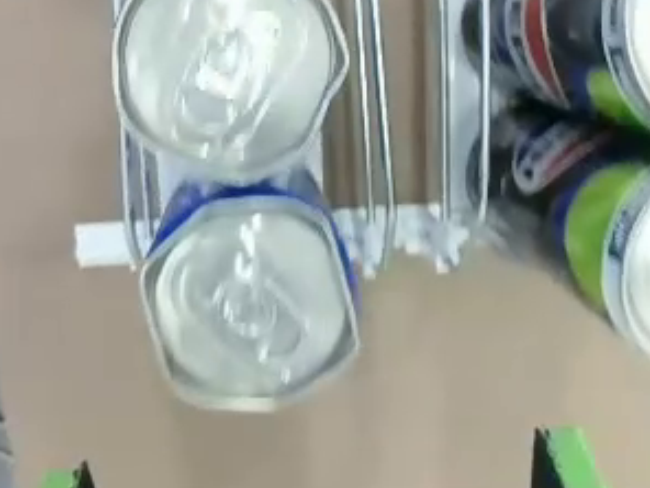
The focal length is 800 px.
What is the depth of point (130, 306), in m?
0.327
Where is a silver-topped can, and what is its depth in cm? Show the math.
Position in the image: (227, 38)
Opposite edges: (127, 1), (323, 113)
Apparent size = √((323 - 127)² + (113 - 1)²) = 226 px
True size ≈ 4.9 cm
Depth = focal length × true size / apparent size = 800 × 4.9 / 226 = 17.3 cm
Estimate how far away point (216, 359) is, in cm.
18.2
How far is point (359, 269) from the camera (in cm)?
32.4
